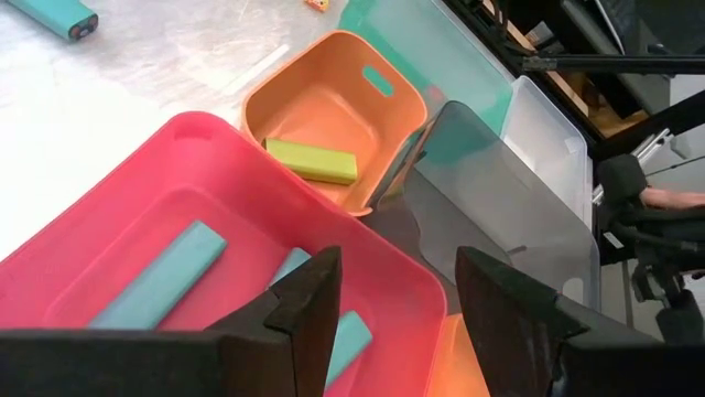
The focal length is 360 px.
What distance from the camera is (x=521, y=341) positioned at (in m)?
0.067

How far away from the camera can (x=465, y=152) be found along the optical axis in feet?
1.069

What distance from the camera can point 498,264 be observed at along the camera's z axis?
8.8 cm

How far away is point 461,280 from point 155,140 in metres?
0.151

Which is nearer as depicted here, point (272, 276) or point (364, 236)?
point (364, 236)

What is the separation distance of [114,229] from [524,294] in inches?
7.92

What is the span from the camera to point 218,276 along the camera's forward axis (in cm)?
21.9

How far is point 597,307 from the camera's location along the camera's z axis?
11.24 inches

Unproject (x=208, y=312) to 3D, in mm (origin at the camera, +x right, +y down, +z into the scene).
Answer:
(-86, 64, 208)

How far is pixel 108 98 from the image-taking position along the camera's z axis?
0.747 ft

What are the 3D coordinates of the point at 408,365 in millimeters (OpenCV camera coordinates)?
(31, 96, 210)

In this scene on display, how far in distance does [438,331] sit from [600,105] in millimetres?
822

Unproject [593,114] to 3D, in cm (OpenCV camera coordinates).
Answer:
(51.0, -19.0, 75.9)

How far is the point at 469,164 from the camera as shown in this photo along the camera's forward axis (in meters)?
0.333

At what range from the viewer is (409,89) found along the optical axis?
0.306 m

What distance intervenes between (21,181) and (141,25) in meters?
0.141

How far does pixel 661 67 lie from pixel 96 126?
66.5 centimetres

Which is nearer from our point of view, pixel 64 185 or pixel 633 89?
pixel 64 185

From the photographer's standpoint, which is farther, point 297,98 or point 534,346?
point 297,98

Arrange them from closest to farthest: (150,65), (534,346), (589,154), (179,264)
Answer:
1. (534,346)
2. (179,264)
3. (150,65)
4. (589,154)

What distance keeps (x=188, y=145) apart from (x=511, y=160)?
25.5 centimetres

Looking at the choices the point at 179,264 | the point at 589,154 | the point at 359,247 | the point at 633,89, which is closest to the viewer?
the point at 179,264

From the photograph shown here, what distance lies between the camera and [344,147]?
315 millimetres
